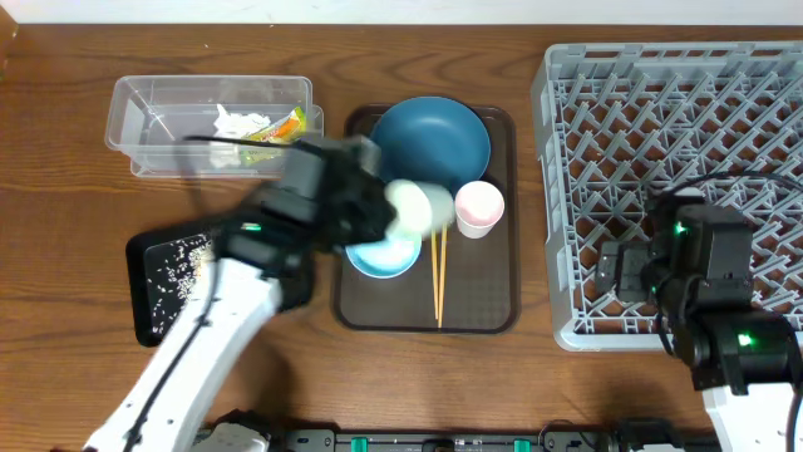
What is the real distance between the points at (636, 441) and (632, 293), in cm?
18.1
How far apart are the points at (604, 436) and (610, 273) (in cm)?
21.3
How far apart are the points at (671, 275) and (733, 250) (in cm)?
9.0
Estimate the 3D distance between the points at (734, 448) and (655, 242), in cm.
24.5
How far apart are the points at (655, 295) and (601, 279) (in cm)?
8.3
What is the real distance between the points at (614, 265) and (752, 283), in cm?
16.6
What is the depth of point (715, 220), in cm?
50.5
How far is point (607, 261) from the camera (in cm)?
65.7
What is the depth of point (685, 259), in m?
0.529
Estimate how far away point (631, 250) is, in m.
0.630
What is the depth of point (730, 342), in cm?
46.3
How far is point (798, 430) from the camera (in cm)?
43.9
